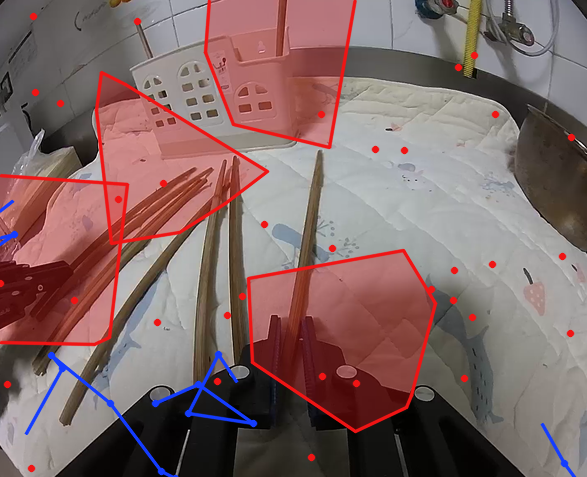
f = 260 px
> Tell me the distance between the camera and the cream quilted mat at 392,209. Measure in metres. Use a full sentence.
The depth of the cream quilted mat at 392,209 is 0.185 metres.
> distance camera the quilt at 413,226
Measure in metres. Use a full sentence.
The quilt at 413,226 sits 0.170 metres from the camera.
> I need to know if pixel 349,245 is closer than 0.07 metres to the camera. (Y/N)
N
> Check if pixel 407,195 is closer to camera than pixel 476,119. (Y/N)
Y
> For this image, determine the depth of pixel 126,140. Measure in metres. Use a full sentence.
The photo places pixel 126,140 at a depth of 0.365 metres.
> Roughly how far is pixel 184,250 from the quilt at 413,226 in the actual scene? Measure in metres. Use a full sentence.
The 3D distance between pixel 184,250 and the quilt at 413,226 comes to 0.167 metres.
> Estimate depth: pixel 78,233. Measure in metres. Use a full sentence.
From where the picture was taken, pixel 78,233 is about 0.215 metres away.
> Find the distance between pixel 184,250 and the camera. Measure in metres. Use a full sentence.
The distance between the lens and pixel 184,250 is 0.175 metres.
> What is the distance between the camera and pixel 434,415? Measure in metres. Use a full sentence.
Measured from the camera, pixel 434,415 is 0.046 metres away.
